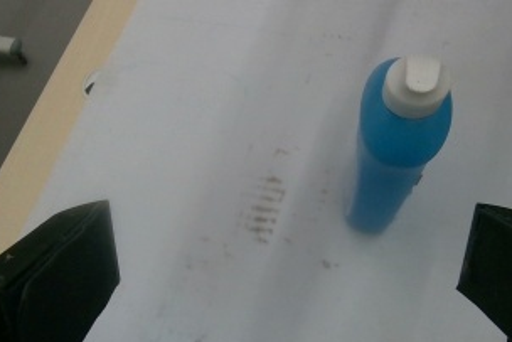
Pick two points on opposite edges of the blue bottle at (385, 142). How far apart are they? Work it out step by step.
Real span ≈ 4.7 cm
Opposite edges: (357, 138), (439, 151)
Apparent span = sqrt((439 - 357)^2 + (151 - 138)^2) = 83 px
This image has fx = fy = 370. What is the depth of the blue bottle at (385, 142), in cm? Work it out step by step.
Distance from the camera = focal length * real span / apparent span = 370 * 4.7 / 83 = 21.0 cm
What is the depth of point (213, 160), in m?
0.409
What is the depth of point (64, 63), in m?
0.519
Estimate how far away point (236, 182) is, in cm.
39.6
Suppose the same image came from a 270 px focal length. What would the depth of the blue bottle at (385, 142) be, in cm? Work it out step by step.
Distance from the camera = focal length * real span / apparent span = 270 * 4.7 / 83 = 15.3 cm
